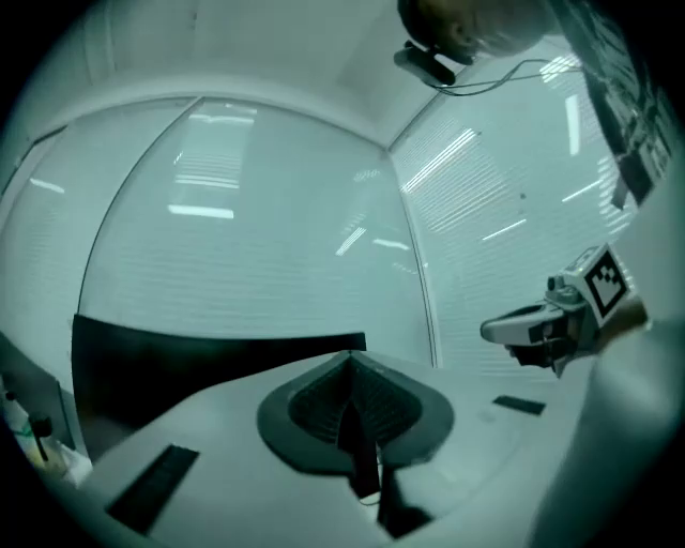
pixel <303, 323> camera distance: 41.7 centimeters
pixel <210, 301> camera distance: 32.6 centimeters
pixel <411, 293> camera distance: 63.6 centimeters
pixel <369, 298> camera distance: 53.6 centimeters
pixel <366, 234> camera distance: 61.7 centimeters
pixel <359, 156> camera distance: 78.7 centimeters
